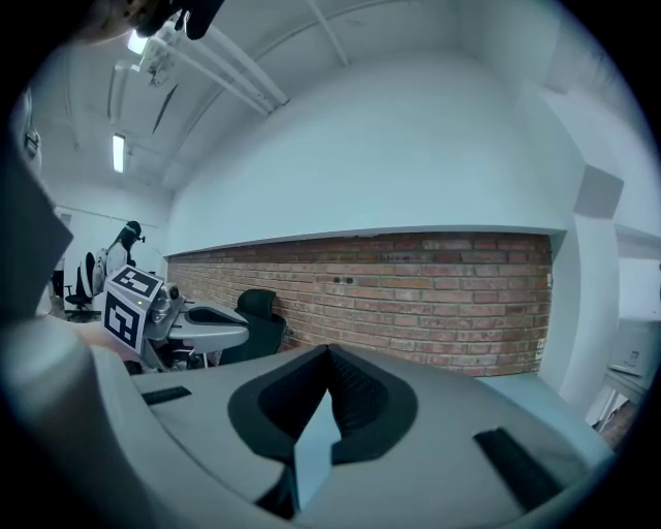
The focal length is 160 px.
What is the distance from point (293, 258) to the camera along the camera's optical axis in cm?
95.7

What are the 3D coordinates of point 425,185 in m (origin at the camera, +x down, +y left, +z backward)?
(-0.310, -0.376, -0.523)

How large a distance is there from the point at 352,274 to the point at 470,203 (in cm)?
59.4

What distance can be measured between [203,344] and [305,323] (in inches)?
30.69

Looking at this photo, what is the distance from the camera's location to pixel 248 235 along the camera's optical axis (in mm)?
1003

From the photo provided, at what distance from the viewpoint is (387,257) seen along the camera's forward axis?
0.699m

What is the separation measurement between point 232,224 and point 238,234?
146mm

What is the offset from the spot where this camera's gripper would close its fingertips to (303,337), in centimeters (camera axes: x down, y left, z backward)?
(39.0, 15.4, -77.1)

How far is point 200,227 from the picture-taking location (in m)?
1.534

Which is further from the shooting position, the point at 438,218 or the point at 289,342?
the point at 289,342

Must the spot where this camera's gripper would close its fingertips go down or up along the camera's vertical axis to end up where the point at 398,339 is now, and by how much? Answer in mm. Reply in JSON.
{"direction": "down", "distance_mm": 295}

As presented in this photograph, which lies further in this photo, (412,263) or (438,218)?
(412,263)

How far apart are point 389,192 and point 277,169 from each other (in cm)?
78.4

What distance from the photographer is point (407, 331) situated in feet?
2.056

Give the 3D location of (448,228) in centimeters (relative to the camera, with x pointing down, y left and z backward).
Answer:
(-13.6, -46.3, -51.4)

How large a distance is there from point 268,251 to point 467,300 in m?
1.190

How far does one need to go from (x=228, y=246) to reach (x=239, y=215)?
28.9 centimetres

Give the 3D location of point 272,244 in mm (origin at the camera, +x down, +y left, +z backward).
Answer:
(-137, 410, -1063)

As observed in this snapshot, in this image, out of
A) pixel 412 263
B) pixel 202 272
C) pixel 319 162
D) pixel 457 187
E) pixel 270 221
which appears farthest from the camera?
pixel 202 272

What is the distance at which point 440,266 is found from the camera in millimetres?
589

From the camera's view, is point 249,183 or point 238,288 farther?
point 238,288

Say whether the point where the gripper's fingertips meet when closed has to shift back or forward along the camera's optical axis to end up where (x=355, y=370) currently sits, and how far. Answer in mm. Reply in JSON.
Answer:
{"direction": "back", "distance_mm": 31}

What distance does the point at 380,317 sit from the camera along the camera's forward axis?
690 millimetres

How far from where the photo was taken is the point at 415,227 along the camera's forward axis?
0.554 metres

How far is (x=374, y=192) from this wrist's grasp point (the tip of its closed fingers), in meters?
0.655

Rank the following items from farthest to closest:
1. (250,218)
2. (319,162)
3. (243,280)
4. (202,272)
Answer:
1. (202,272)
2. (243,280)
3. (250,218)
4. (319,162)

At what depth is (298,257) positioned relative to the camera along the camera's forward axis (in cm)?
93.9
